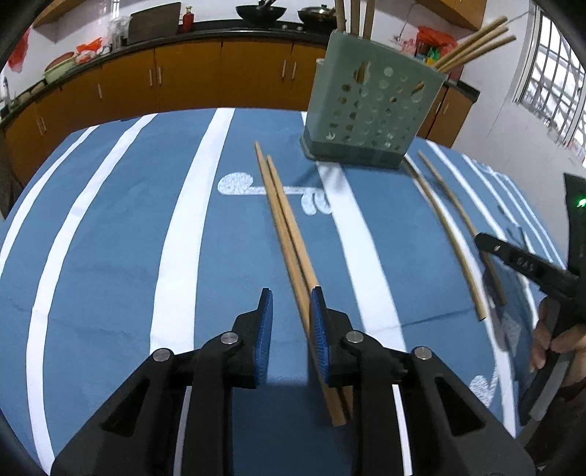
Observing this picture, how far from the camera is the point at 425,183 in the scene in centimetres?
25.2

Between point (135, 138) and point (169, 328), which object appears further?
point (135, 138)

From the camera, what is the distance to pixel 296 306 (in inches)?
5.26

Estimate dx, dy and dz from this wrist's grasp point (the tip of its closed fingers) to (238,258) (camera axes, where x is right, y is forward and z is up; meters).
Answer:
(-0.036, 0.017, 0.021)

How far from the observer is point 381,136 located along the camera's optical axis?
8.64 inches

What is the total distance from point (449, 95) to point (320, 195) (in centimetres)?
181.6

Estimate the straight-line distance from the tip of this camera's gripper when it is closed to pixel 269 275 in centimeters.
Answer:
2.2

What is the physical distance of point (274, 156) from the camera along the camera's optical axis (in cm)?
23.1

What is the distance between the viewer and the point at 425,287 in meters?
0.15

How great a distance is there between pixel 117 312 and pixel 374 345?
0.15 m

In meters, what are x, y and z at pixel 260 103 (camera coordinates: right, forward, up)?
(-0.185, 1.154, 0.789)

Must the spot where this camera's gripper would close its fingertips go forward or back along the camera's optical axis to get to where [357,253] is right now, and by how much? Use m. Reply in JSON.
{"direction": "forward", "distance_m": 0.035}

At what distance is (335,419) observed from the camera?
91 mm

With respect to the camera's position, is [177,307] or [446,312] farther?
[446,312]

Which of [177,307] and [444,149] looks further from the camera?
[444,149]

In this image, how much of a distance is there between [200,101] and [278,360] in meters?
1.37

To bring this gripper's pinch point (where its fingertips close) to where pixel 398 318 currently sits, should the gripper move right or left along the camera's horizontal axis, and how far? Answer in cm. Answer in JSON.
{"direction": "right", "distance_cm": 7.3}

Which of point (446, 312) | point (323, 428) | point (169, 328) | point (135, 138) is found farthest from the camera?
point (135, 138)

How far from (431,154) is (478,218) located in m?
0.15

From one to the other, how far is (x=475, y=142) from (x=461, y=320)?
198.5 centimetres

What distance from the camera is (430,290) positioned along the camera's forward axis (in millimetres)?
154

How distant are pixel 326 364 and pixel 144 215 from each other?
0.17 metres

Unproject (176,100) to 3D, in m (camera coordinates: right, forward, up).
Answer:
(-0.669, 1.001, 0.791)

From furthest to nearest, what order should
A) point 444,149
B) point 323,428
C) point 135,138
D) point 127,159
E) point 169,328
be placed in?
point 444,149, point 135,138, point 127,159, point 169,328, point 323,428

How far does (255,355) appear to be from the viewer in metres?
0.07

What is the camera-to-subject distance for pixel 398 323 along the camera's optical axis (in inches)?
5.30

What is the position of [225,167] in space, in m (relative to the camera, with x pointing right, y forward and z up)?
(-0.065, 0.207, 0.068)
